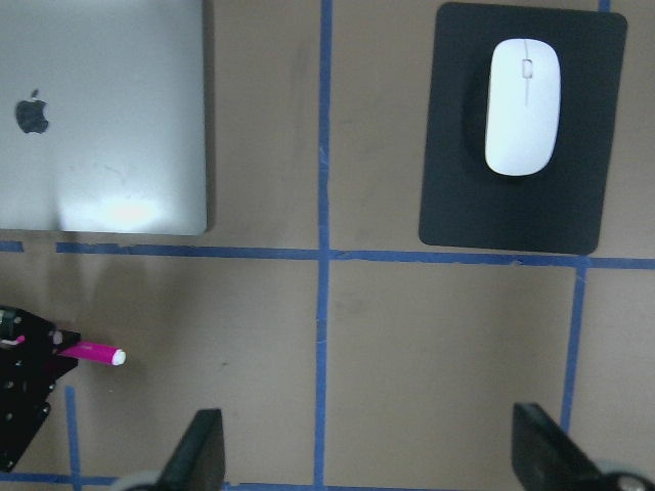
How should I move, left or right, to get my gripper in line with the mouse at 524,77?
With respect to the fingers, the mouse at 524,77 is located on the right.

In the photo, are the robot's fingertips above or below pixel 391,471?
The robot's fingertips appear above pixel 391,471 in the photo.

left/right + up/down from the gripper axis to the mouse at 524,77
To center the mouse at 524,77 on the tool axis, the gripper moves 147 mm right and 175 mm up.

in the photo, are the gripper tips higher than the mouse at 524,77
No.

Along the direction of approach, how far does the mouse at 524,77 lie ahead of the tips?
Only counting the approach direction, the mouse at 524,77 is forward of the fingertip plane by 243 mm.

